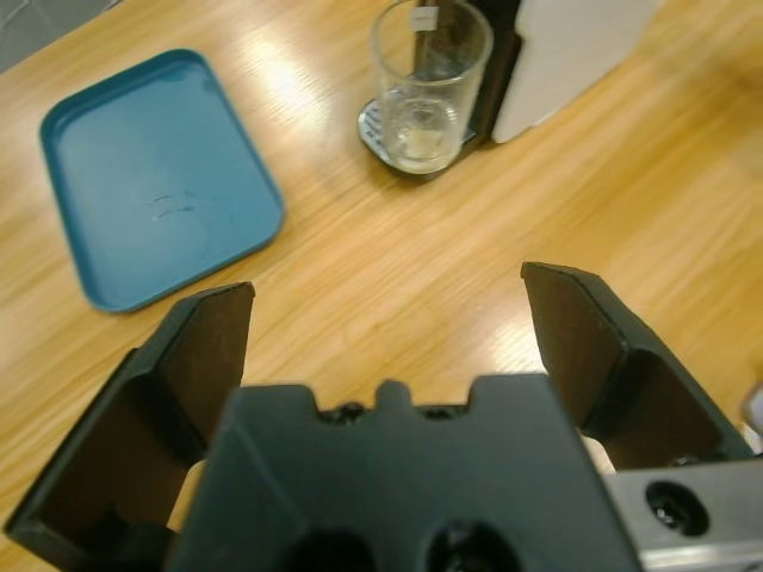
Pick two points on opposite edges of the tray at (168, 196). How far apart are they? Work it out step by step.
True size ≈ 17.1 cm
Edges: (63, 222), (245, 132)
Size in the image = √((245 - 63)² + (222 - 132)²) = 203 px
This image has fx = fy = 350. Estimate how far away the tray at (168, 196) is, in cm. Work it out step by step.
Distance from the camera = focal length · true size / size in the image = 350 · 17.1 / 203 = 29.5 cm
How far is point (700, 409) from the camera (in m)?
0.061
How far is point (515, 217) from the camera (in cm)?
29.7
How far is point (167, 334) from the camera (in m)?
0.082
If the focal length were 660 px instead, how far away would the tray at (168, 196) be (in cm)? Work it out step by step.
Distance from the camera = focal length · true size / size in the image = 660 · 17.1 / 203 = 55.6 cm
